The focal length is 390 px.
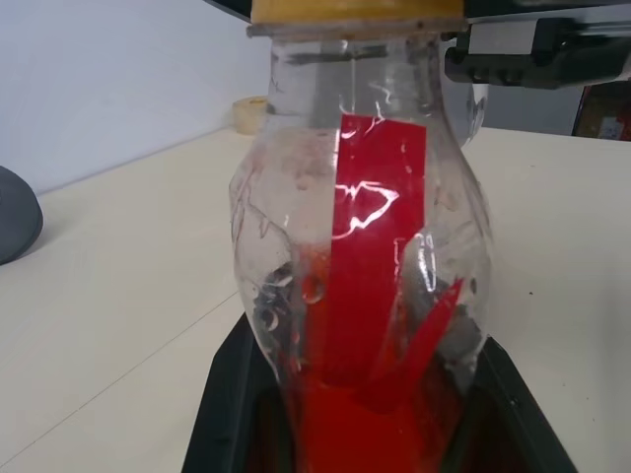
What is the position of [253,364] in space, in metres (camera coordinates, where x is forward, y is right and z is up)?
(0.064, -0.010, -0.021)

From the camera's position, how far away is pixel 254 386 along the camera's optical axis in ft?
0.20

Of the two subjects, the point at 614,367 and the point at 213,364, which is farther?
the point at 614,367

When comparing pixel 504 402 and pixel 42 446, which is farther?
pixel 42 446

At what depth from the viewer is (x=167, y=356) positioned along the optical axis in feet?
0.85

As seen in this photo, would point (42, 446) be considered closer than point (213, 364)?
No

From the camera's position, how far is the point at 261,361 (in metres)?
0.07

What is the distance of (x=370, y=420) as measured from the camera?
6.0 cm

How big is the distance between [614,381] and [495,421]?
21.4 cm

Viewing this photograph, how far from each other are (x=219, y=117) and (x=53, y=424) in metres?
0.61

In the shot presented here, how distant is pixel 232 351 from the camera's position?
68mm

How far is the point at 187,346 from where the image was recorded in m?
0.26

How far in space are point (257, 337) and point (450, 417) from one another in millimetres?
35

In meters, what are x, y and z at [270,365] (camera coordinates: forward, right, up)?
(0.064, -0.007, -0.021)

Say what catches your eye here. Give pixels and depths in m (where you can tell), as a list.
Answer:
- bottle [365, 226]
- red drink [359, 418]: 0.060 m

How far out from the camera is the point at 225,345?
7.0 centimetres

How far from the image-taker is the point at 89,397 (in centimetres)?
23.4

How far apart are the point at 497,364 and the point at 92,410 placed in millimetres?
240
